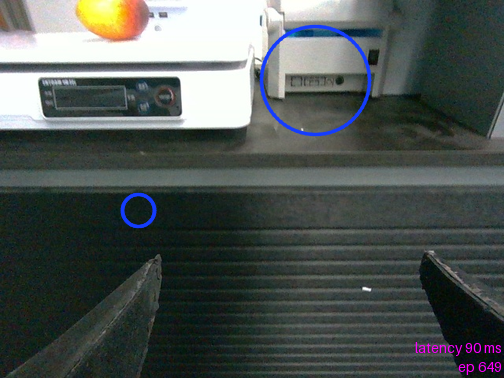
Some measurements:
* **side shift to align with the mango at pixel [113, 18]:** 17.3 centimetres left
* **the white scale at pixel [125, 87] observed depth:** 28.8 centimetres
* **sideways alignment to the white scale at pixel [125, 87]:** 13.3 centimetres left
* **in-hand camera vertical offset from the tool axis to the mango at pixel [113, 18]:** 6.4 centimetres up
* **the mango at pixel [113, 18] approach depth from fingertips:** 32.0 centimetres
